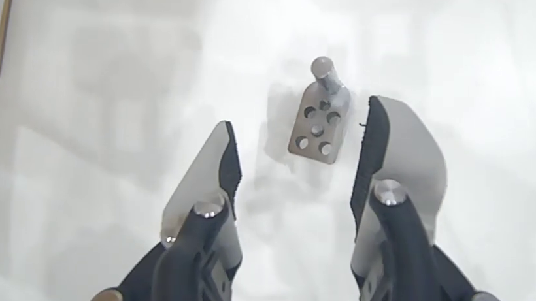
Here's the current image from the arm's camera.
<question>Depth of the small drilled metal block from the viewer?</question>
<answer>15.0 cm</answer>
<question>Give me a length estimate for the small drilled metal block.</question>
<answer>4.2 cm</answer>
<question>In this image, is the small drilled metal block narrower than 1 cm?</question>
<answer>no</answer>
